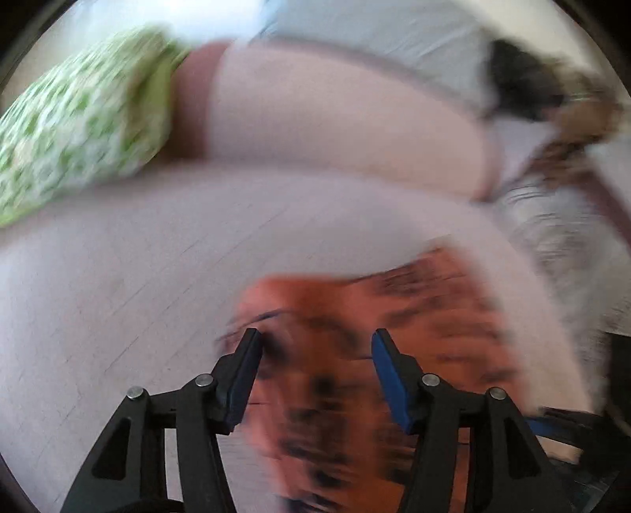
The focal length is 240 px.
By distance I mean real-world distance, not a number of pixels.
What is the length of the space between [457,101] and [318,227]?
0.580 meters

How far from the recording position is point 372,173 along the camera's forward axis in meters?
0.455

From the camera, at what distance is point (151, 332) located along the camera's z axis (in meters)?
0.163

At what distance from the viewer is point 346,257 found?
275mm

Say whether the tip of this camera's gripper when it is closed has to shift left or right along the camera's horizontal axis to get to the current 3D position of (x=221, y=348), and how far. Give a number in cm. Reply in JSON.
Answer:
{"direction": "left", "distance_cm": 7.3}

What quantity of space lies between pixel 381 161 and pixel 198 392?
19.23 inches

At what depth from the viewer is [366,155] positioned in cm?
43.2

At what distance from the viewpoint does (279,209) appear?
11.89 inches

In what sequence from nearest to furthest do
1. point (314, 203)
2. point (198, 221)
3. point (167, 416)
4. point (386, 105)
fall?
point (167, 416)
point (198, 221)
point (314, 203)
point (386, 105)

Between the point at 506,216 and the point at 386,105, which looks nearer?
the point at 386,105

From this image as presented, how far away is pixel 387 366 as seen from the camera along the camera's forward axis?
9.5cm

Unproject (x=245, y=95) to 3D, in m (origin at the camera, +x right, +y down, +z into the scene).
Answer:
(-0.122, -0.303, 0.330)

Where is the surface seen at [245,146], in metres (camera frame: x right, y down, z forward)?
(-0.123, -0.218, 0.380)

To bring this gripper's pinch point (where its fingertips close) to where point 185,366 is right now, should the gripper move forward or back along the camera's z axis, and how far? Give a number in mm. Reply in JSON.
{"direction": "forward", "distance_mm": 25}

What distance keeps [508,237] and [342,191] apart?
435 mm

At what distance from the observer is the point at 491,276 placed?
0.335 m

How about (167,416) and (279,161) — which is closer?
(167,416)

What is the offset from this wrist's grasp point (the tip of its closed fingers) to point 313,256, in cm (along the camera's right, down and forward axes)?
(-0.2, -5.0, 13.2)

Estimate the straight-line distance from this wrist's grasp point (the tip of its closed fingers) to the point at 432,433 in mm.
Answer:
86

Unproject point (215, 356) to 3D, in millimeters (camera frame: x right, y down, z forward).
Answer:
(-76, 66, 168)

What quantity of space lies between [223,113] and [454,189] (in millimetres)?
538

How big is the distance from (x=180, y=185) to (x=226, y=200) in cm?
8.2

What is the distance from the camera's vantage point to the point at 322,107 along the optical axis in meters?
0.369

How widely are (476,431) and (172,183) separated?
15.38 inches

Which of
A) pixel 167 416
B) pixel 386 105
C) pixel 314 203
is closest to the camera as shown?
pixel 167 416

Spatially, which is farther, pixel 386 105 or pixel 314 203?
pixel 386 105

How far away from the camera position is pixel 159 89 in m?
0.215
